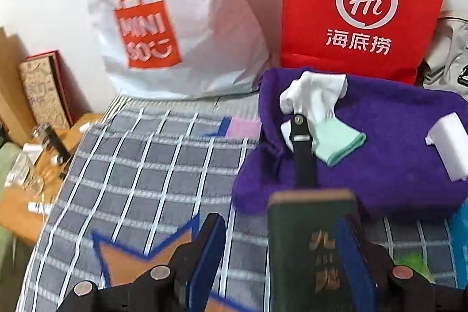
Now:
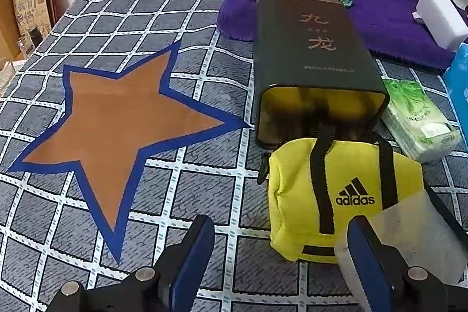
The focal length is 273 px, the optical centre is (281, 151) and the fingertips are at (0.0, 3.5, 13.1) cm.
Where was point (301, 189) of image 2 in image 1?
out of view
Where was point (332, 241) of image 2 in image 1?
out of view
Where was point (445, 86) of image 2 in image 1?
[449, 232]
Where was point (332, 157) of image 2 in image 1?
out of view
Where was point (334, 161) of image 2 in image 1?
out of view
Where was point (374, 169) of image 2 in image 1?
out of view
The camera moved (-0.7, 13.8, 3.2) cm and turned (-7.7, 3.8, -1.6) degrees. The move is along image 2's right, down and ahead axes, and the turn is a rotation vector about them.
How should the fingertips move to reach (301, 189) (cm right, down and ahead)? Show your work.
Match in image 1: out of view, so can't triangulate
Depth by eye ≈ 14.7 cm
Right of the camera = (x - centre x) × depth / focal length = (301 - 281) × 14.7 / 273 = 1.1 cm
Down from the camera = (y - centre y) × depth / focal length = (189 - 151) × 14.7 / 273 = 2.0 cm
From the fingertips = (right, down, depth) - fingertips = (1.1, 2.0, 14.7) - (0.0, 3.5, 13.1) = (1.1, -1.5, 1.6) cm
If I closed now, would that point be between the fingertips? no
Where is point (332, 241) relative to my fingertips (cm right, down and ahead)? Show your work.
Match in image 1: out of view, so can't triangulate
Depth by eye ≈ 14.0 cm
Right of the camera ≈ 2.8 cm
Down from the camera ≈ 4.9 cm
From the fingertips = (right, down, depth) - fingertips = (2.8, 4.9, 14.0) - (0.0, 3.5, 13.1) = (2.8, 1.4, 0.9) cm
If I closed now, would that point be between the fingertips? maybe
